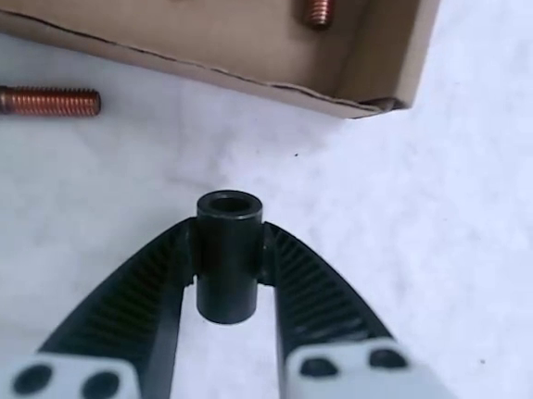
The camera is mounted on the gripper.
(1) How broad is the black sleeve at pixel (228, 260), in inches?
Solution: 0.8 in
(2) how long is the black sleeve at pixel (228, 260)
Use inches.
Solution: 1.6 in
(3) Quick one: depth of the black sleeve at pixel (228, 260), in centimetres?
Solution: 12.2 cm
